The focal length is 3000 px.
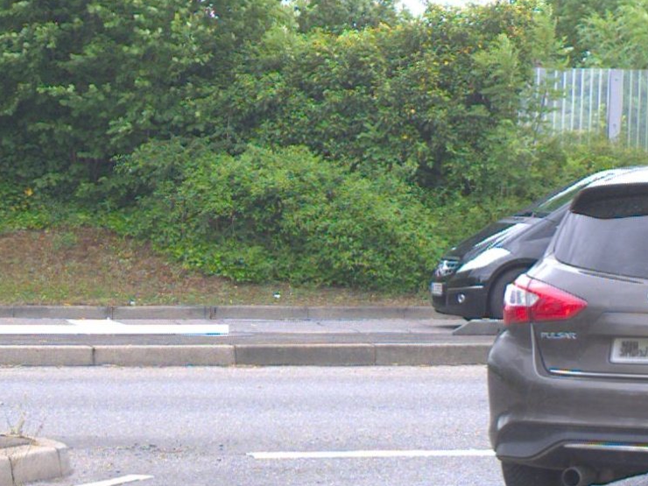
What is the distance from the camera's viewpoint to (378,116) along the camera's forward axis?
1282 inches

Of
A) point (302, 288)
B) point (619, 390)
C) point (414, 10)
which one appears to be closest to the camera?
point (619, 390)

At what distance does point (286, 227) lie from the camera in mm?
31843

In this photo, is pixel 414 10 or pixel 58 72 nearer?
pixel 58 72

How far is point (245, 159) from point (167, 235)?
1188 mm

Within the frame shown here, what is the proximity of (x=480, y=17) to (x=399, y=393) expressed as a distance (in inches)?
547

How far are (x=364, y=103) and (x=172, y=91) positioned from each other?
2105mm

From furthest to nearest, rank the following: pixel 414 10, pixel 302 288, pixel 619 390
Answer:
pixel 414 10 > pixel 302 288 > pixel 619 390

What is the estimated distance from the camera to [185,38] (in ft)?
105

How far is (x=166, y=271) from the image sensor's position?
31.5 meters

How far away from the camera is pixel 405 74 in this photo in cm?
3243

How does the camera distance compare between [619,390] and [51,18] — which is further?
[51,18]

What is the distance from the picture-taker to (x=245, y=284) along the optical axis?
103ft

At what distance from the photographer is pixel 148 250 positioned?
31.9 m

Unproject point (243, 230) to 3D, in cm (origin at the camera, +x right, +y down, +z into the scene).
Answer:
(-86, -13, 3192)

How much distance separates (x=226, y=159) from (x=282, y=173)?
86 centimetres

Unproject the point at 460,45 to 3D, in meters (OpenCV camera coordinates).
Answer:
(1.47, -2.12, 32.53)

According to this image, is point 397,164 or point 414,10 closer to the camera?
point 397,164

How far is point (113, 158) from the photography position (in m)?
33.5

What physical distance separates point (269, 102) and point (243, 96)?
1.05ft

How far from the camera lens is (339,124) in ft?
107

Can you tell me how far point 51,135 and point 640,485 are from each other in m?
22.2

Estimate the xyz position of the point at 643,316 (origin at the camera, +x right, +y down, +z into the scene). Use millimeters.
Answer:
(1228, 280, 11621)
